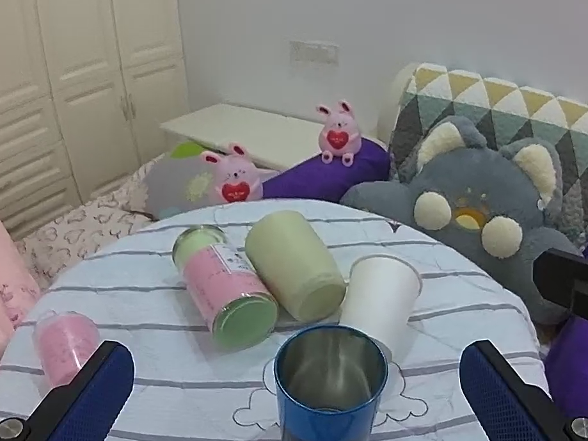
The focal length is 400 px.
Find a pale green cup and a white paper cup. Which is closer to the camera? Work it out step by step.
Pale green cup: pixel (286, 252), depth ≈ 38.6 cm
White paper cup: pixel (382, 293), depth ≈ 33.4 cm
Comparison: 33.4 < 38.6
Answer: white paper cup
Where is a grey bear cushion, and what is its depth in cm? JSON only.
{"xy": [489, 203], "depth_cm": 80.8}
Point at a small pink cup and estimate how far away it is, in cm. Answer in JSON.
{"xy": [66, 339], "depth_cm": 29.8}
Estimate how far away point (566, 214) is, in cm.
78.3
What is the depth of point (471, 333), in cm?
35.2
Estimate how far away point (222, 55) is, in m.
1.795
